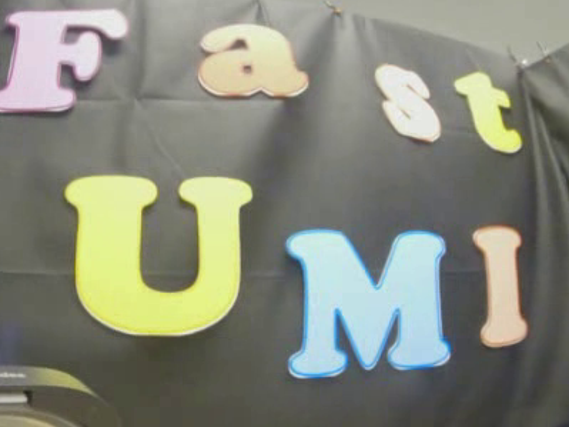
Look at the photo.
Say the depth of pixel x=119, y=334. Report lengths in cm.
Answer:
Its depth is about 72.2 centimeters.
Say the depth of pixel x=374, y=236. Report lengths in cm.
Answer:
Its depth is about 96.3 centimeters.
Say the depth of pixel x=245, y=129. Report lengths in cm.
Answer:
Its depth is about 96.6 centimeters.
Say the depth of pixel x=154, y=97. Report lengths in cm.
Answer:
Its depth is about 93.2 centimeters.
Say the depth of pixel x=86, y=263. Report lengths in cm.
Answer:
Its depth is about 73.8 centimeters.
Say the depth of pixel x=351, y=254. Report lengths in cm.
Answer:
Its depth is about 93.0 centimeters.
